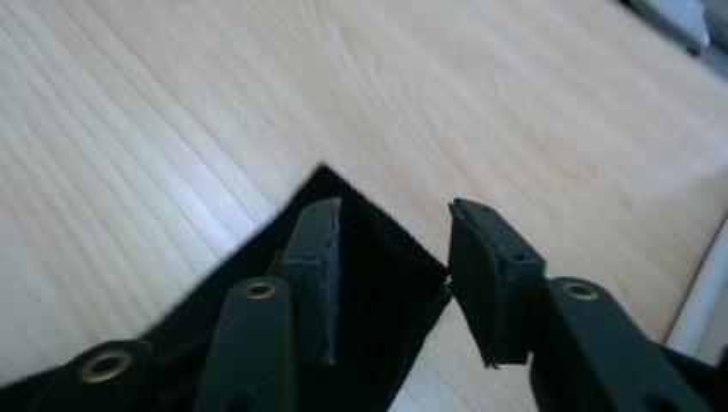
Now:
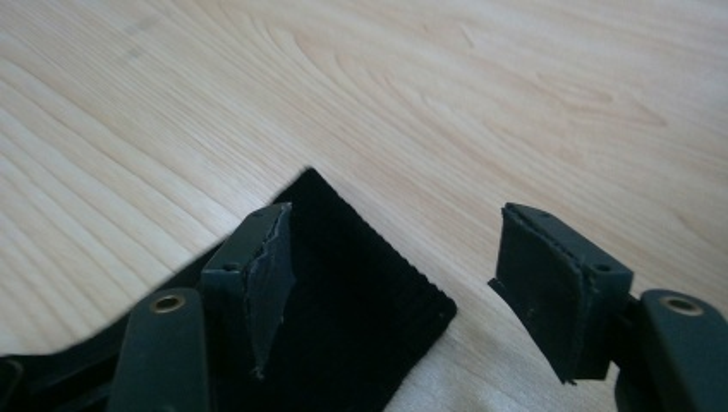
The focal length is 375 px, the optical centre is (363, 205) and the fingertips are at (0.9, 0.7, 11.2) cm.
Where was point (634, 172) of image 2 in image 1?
[598, 242]
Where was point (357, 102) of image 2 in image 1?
[388, 113]
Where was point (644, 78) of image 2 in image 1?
[626, 162]
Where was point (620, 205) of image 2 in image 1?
[582, 268]
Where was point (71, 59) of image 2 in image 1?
out of view
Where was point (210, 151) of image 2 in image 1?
[246, 123]
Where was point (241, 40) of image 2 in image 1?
[290, 16]
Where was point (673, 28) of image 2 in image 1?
[659, 125]
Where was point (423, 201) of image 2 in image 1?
[427, 221]
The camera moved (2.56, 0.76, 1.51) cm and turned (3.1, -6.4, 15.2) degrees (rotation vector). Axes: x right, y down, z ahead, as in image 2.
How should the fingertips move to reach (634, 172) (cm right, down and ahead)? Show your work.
In image 1: (598, 242)
Lens distortion: small
Without the rotation = (598, 242) rotated by (-3.1, 6.4, -15.2) degrees = (666, 192)
Shift in x = 666 - 634 = 32 px
Pixels from centre = 666 - 363 = 303 px
Depth = (focal length * move right - pixels from centre * move ahead) / shift = (375 * 2.56 - 303 * 1.51) / 32 = (960 - 457.53) / 32 = 502.47 / 32 = 15.7 cm
Right of the camera ~ 11.5 cm
Down from the camera ~ -1.4 cm
From the fingertips = (right, down, depth) - fingertips = (11.5, -1.4, 15.7) - (0.9, 0.7, 11.2) = (10.6, -2.1, 4.5) cm
Between the fingers? no
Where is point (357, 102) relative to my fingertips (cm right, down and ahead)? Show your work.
In image 1: (388, 113)
Lens distortion: small
Without the rotation = (388, 113) rotated by (-3.1, 6.4, -15.2) degrees = (407, 124)
Shift in x = 407 - 357 = 50 px
Pixels from centre = 407 - 363 = 44 px
Depth = (focal length * move right - pixels from centre * move ahead) / shift = (375 * 2.56 - 44 * 1.51) / 50 = (960 - 66.44) / 50 = 893.56 / 50 = 17.9 cm
Right of the camera = (x - centre x) * depth / focal length = (357 - 363) * 17.9 / 375 = -0.3 cm
Down from the camera = (y - centre y) * depth / focal length = (102 - 205) * 17.9 / 375 = -4.9 cm
From the fingertips = (right, down, depth) - fingertips = (-0.3, -4.9, 17.9) - (0.9, 0.7, 11.2) = (-1.2, -5.6, 6.7) cm
Between the fingers? no
